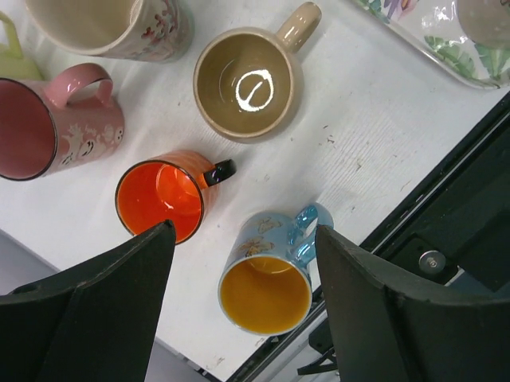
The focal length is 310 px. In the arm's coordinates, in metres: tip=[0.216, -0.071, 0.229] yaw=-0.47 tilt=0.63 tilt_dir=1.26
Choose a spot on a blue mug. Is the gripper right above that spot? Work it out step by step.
Blue mug: at (267, 274)
Where the gripper would land: (275, 160)
Gap right in the image: about -0.006 m
Gap up in the image: about -0.134 m
Image right, in the arm's axes = (cos(yaw), sin(yaw)) = (cos(-0.47), sin(-0.47)) = (0.892, -0.453)
Image up, in the arm's axes = (-sin(yaw), cos(yaw)) = (0.453, 0.892)
Move = gap right * image right + gap up * image up = -0.006 * (0.892, -0.453) + (-0.134) * (0.453, 0.892) = (-0.066, -0.117) m
New position = tip + move = (0.216, -0.071) + (-0.066, -0.117) = (0.150, -0.188) m
Distance to move = sqrt((-0.066)^2 + (-0.117)^2) = 0.134 m
Lined up (within 0.02 m)? 0.134 >= 0.02, so no
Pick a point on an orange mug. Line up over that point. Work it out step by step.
Orange mug: at (160, 200)
Where the gripper would land: (275, 160)
Gap right in the image: about -0.125 m
Gap up in the image: about -0.042 m
Image right, in the arm's axes = (cos(yaw), sin(yaw)) = (cos(-0.47), sin(-0.47)) = (0.892, -0.453)
Image up, in the arm's axes = (-sin(yaw), cos(yaw)) = (0.453, 0.892)
Move = gap right * image right + gap up * image up = -0.125 * (0.892, -0.453) + (-0.042) * (0.453, 0.892) = (-0.131, 0.019) m
New position = tip + move = (0.216, -0.071) + (-0.131, 0.019) = (0.085, -0.052) m
Distance to move = sqrt((-0.131)^2 + 0.019^2) = 0.132 m
Lined up before moving (within 0.02 m)? 0.132 >= 0.02, so no
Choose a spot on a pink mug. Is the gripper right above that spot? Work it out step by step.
Pink mug: at (40, 128)
Where the gripper would land: (275, 160)
Gap right in the image: about -0.197 m
Gap up in the image: about 0.041 m
Image right, in the arm's axes = (cos(yaw), sin(yaw)) = (cos(-0.47), sin(-0.47)) = (0.892, -0.453)
Image up, in the arm's axes = (-sin(yaw), cos(yaw)) = (0.453, 0.892)
Move = gap right * image right + gap up * image up = -0.197 * (0.892, -0.453) + 0.041 * (0.453, 0.892) = (-0.157, 0.126) m
New position = tip + move = (0.216, -0.071) + (-0.157, 0.126) = (0.059, 0.055) m
Distance to move = sqrt((-0.157)^2 + 0.126^2) = 0.201 m
Lined up (within 0.02 m)? 0.201 >= 0.02, so no
